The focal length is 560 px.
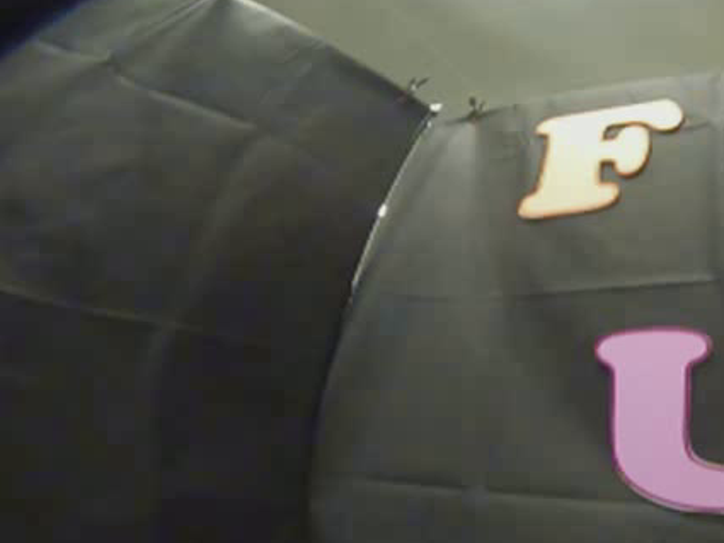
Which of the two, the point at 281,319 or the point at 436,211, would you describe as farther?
the point at 436,211

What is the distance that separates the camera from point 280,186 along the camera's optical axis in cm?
88.0

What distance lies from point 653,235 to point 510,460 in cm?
41.6

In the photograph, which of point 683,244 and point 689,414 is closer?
point 689,414

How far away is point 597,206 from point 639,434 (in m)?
0.411

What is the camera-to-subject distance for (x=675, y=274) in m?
0.617

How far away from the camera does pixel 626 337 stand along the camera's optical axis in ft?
2.050

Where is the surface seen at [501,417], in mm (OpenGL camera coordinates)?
(192, -232, -705)

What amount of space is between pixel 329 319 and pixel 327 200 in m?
0.230

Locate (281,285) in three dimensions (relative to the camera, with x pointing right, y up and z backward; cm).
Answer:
(-12.8, -1.8, -85.4)

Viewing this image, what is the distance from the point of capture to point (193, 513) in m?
0.667

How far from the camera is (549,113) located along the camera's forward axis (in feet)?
3.264

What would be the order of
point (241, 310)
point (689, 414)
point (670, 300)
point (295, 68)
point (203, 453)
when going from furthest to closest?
point (295, 68)
point (241, 310)
point (203, 453)
point (670, 300)
point (689, 414)

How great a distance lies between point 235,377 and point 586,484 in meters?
0.525

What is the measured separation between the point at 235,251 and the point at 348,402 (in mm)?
326

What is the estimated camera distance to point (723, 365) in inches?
20.28

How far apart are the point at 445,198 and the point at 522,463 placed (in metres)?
0.571

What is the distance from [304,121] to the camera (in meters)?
0.937

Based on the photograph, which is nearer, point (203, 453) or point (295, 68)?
point (203, 453)

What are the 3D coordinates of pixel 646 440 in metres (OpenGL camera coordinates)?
(0.341, -0.232, -0.552)

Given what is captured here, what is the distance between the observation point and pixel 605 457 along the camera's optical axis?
1.906 feet

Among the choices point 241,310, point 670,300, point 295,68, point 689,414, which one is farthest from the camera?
point 295,68

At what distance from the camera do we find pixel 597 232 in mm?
747
